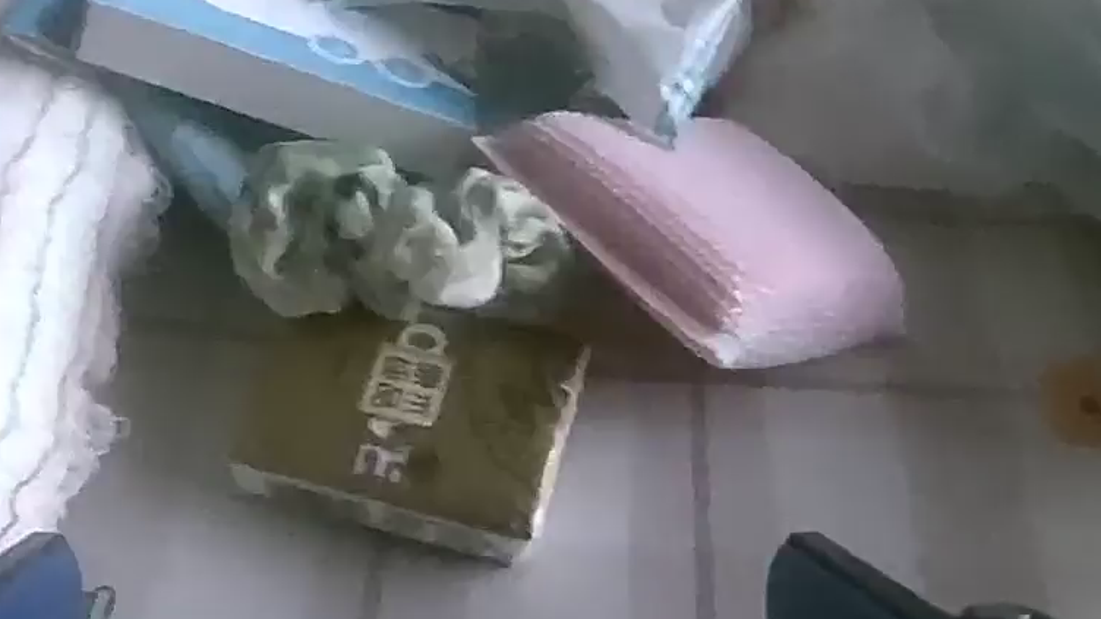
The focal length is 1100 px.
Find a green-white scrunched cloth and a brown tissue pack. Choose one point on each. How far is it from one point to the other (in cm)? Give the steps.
Green-white scrunched cloth: at (398, 229), depth: about 24.0 cm
Brown tissue pack: at (415, 426), depth: about 24.9 cm
Offset in the image plane: about 4.5 cm
Depth offset = 24.9 - 24.0 = 0.9 cm
Straight-line distance = sqrt(offset in the image plane^2 + depth offset^2) = sqrt(4.5^2 + 0.9^2) = 4.6 cm
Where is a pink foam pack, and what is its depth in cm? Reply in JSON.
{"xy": [707, 229], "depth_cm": 24.8}
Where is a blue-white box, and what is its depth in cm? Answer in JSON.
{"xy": [267, 38], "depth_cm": 28.9}
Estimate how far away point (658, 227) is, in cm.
25.0
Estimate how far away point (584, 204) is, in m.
0.259
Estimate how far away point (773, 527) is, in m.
0.262
